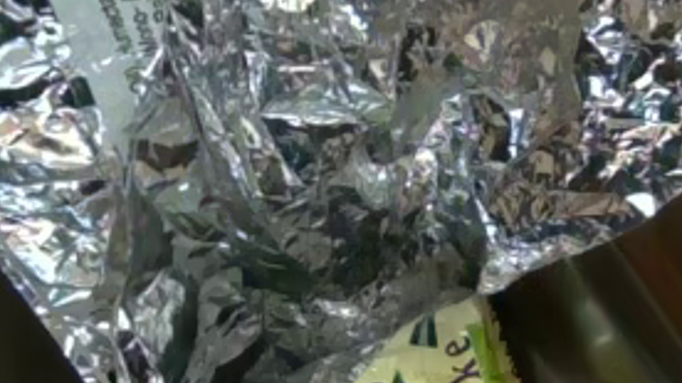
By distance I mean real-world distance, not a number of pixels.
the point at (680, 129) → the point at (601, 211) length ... 1 cm.
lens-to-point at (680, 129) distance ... 8 cm.
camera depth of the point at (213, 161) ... 7 cm.
